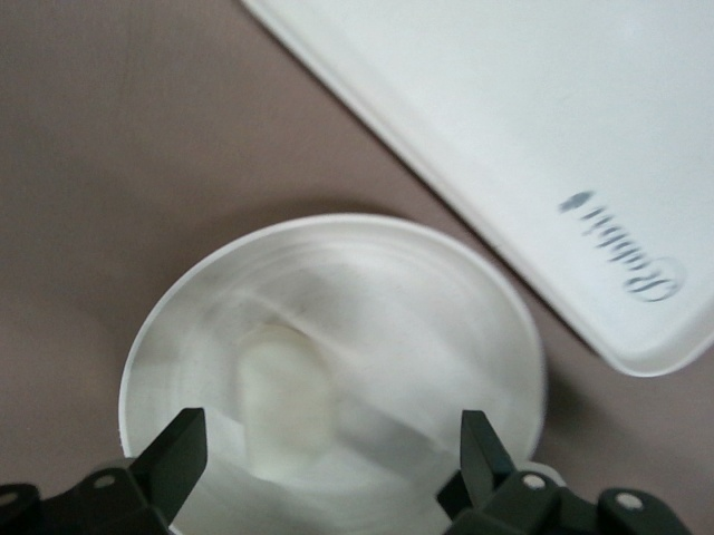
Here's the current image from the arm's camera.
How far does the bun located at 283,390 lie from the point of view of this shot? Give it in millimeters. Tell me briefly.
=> Approximately 202 millimetres.
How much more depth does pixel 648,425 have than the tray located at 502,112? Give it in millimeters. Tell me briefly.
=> Looks like 60 millimetres.
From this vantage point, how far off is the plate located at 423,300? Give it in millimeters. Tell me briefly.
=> Around 203 millimetres.
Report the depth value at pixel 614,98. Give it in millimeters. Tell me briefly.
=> Roughly 189 millimetres from the viewpoint.
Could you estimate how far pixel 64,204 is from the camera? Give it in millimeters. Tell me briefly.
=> 178 millimetres from the camera.
